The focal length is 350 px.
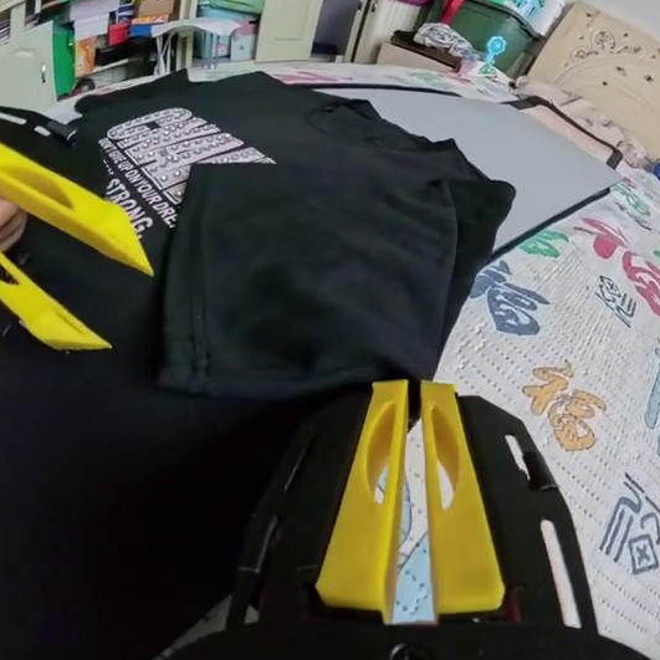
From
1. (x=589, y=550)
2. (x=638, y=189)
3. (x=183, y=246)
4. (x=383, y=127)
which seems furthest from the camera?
(x=638, y=189)

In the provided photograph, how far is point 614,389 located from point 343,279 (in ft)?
1.068

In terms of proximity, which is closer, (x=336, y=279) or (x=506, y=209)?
(x=336, y=279)

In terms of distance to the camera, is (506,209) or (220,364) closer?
(220,364)

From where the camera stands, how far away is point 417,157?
1.765ft

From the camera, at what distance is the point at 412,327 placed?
0.981 feet

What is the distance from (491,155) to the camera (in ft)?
2.243

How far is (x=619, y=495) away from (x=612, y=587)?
0.091 m

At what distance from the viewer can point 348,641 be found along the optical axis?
0.041m

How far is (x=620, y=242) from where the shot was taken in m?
0.555

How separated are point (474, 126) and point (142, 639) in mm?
1127

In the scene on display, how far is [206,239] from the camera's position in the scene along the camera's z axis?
0.346 meters

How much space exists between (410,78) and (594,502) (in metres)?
1.526

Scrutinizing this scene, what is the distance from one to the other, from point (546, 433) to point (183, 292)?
0.347 metres

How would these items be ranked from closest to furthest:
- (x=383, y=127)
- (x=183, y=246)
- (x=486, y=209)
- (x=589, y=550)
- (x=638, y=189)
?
(x=589, y=550) < (x=183, y=246) < (x=486, y=209) < (x=383, y=127) < (x=638, y=189)

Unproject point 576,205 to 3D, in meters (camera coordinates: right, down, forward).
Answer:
(0.514, -0.299, 0.627)

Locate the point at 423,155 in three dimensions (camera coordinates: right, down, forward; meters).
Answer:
(0.140, -0.295, 0.545)

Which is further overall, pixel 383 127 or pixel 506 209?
pixel 383 127

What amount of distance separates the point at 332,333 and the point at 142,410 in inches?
5.99

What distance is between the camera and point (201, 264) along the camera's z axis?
1.067ft

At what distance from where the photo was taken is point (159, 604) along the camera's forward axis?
167 mm

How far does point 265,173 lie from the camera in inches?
17.07

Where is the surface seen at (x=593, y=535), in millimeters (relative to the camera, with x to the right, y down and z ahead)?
(215, 168, 201)
